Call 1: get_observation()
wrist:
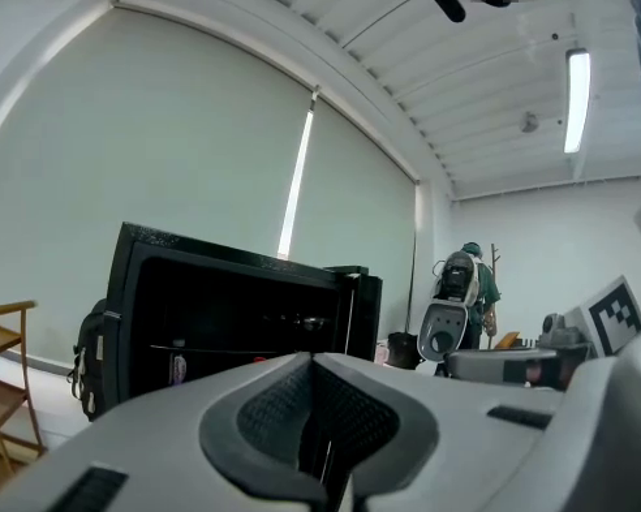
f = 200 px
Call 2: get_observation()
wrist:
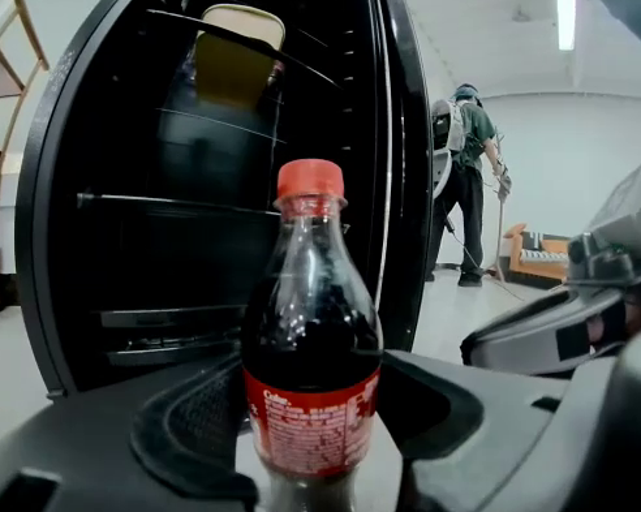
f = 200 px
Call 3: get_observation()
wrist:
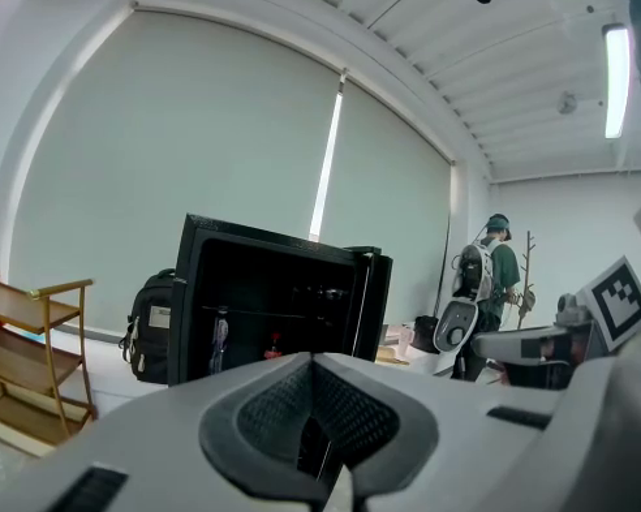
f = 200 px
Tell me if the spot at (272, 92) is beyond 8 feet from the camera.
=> No
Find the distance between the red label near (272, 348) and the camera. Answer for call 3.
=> Depth: 2.0 feet.
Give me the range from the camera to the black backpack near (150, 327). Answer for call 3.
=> It's 1.9 feet away.
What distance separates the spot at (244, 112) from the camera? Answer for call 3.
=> Approximately 3.1 feet.
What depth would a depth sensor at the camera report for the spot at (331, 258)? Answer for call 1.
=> 4.5 feet, roughly.
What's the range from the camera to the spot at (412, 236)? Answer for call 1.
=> 7.6 feet from the camera.
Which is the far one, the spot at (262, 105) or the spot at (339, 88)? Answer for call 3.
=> The more distant is the spot at (339, 88).
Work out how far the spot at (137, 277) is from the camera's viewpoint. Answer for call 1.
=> Close to 0.6 feet.
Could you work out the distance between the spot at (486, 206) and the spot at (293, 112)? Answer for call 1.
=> Looks like 10.7 feet.
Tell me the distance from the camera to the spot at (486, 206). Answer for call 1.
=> 8.7 feet from the camera.
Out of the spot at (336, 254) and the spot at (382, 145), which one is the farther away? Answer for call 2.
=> I think the spot at (382, 145).
